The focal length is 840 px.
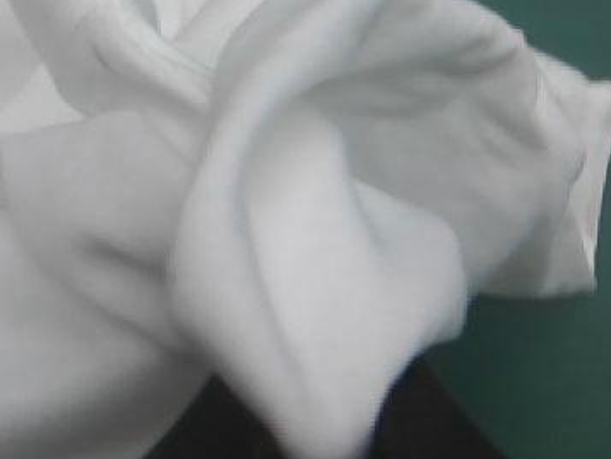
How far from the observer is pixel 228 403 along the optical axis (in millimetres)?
93

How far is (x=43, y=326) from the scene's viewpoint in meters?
0.136

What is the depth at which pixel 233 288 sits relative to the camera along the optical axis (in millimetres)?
97

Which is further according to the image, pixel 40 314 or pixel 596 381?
pixel 596 381

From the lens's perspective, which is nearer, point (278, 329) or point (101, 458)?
point (278, 329)

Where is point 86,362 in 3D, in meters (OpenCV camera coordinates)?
(-0.034, 0.020, 0.134)

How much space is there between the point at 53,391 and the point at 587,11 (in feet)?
0.643

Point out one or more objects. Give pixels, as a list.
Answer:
- T-shirt (315,201)

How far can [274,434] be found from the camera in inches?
3.48

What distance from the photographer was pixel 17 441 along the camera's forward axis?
0.450 feet

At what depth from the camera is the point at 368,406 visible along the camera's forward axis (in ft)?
0.306

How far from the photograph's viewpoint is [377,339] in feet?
0.346

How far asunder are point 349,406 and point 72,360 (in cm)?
5.7

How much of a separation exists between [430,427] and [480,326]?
172mm

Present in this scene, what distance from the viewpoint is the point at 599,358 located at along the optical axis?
25.3 centimetres

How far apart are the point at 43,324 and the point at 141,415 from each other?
0.069 feet

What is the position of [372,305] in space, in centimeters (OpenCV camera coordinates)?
(0.8, 0.9, 10.4)

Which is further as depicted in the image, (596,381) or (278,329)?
(596,381)
